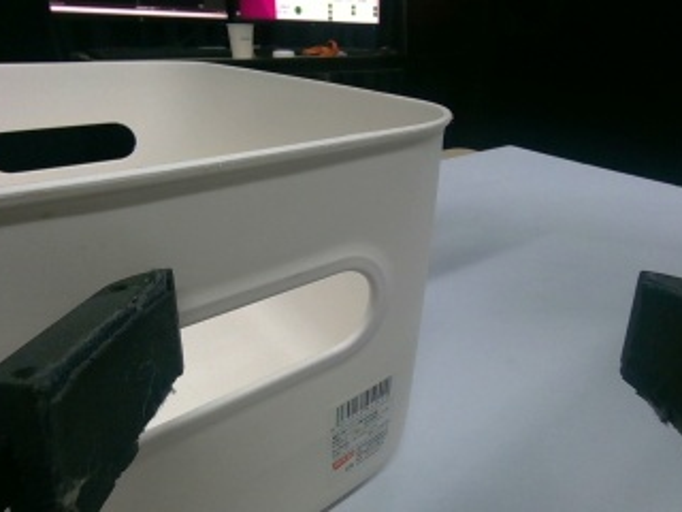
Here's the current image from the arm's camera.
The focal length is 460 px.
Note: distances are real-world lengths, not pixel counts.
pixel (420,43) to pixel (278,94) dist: 143.3 centimetres
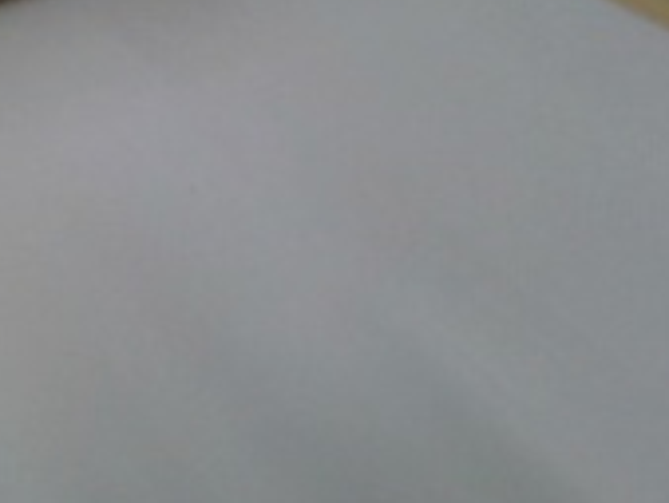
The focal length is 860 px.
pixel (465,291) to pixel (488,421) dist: 4.7 centimetres
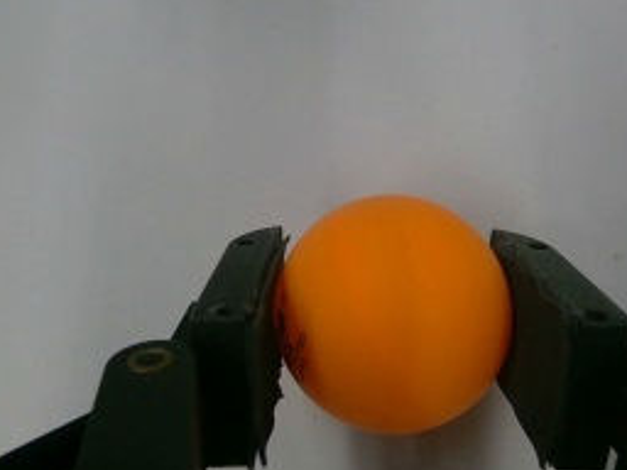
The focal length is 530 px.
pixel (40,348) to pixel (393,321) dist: 10.6 centimetres
